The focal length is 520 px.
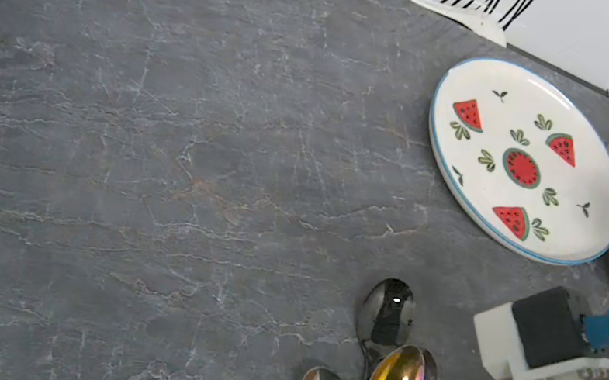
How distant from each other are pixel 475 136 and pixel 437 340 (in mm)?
193

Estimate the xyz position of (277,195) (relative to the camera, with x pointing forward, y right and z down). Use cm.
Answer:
(38.9, -2.0, 0.6)

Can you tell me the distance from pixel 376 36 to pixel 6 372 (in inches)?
16.05

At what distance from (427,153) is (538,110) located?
0.15 meters

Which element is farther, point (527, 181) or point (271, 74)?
point (527, 181)

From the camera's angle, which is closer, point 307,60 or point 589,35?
point 307,60

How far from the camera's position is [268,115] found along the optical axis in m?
0.42

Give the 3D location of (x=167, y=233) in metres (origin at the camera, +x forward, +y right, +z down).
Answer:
(0.344, -0.091, 0.029)

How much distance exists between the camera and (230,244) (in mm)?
356

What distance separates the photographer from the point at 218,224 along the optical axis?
0.36 metres

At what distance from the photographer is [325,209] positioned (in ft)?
1.31

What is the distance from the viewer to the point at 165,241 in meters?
0.34

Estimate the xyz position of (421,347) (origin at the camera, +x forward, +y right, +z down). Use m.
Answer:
(0.344, 0.079, 0.101)

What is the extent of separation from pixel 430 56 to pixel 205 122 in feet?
0.82

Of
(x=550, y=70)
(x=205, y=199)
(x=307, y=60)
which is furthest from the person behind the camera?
(x=550, y=70)

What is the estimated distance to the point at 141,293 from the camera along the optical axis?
31.8cm

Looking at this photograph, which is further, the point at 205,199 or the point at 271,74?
the point at 271,74

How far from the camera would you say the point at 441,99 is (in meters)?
0.48

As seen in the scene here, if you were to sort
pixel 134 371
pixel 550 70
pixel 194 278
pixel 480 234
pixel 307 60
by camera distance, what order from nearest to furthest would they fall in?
pixel 134 371
pixel 194 278
pixel 480 234
pixel 307 60
pixel 550 70

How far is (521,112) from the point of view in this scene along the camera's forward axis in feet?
1.72

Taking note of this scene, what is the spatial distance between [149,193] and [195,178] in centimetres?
3.4

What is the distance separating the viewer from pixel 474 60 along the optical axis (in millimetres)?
519

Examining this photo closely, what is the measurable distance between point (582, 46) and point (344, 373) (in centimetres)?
48.5
